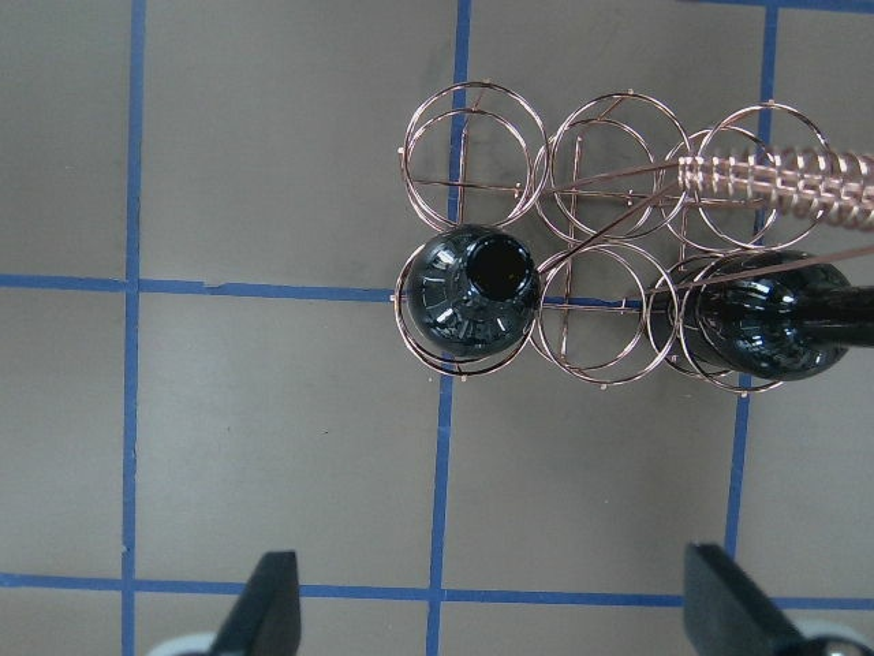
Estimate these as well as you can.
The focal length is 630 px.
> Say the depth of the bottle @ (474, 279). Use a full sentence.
The distance from the camera to the bottle @ (474, 279) comes out to 9.3 in.
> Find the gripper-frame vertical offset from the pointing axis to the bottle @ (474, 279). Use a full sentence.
The gripper's vertical error to the bottle @ (474, 279), expressed in its own frame, is 2.7 in up.
